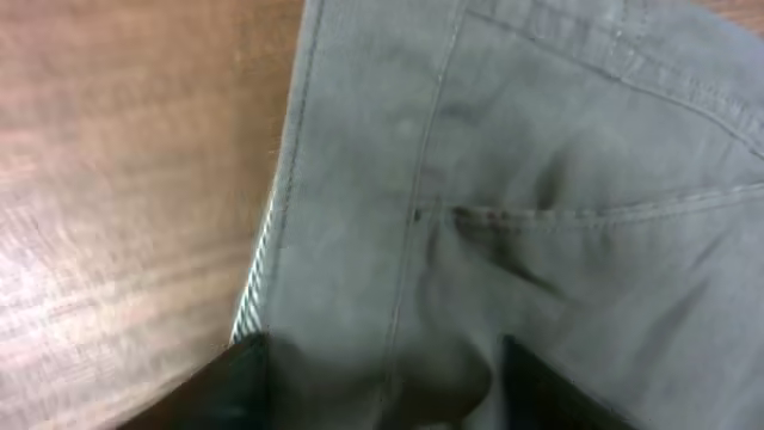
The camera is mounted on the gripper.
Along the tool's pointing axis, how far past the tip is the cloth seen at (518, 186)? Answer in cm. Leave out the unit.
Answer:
5.2
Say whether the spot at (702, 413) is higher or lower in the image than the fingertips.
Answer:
lower
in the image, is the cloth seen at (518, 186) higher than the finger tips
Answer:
yes
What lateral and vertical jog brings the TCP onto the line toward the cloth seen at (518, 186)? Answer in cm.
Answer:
right: 4.7, then up: 2.3
